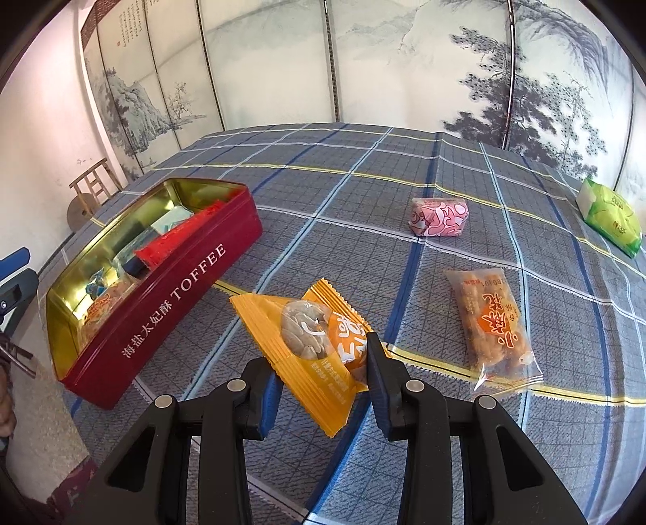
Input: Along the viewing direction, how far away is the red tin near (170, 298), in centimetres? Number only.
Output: 16.0
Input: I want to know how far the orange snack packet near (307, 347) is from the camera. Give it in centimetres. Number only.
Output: 9.3
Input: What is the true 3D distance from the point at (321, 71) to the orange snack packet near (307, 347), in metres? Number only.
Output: 0.770
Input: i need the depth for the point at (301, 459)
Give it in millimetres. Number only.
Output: 105
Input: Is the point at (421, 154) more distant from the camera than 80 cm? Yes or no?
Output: no
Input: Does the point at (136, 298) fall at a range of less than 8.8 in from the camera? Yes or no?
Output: yes
